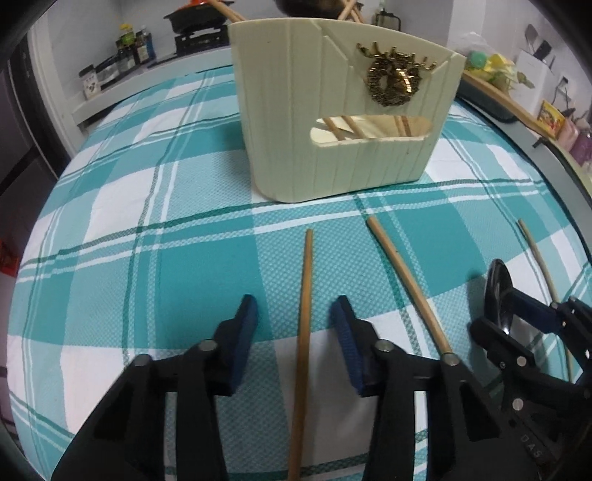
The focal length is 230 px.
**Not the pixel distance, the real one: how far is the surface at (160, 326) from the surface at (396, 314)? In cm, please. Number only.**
13.9

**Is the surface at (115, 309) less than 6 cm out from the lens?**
No.

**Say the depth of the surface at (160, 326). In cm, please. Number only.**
11.4

